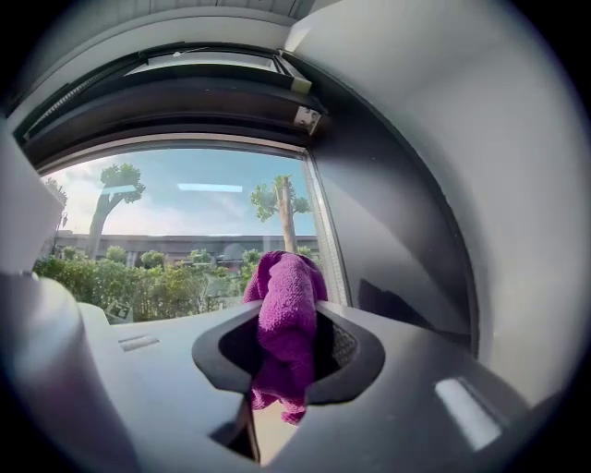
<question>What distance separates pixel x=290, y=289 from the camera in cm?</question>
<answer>8.1</answer>
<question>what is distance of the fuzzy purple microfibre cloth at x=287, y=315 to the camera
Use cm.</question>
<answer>6.9</answer>
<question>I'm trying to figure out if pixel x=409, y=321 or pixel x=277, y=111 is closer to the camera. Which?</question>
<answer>pixel x=409, y=321</answer>
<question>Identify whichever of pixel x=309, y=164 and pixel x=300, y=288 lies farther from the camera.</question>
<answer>pixel x=309, y=164</answer>
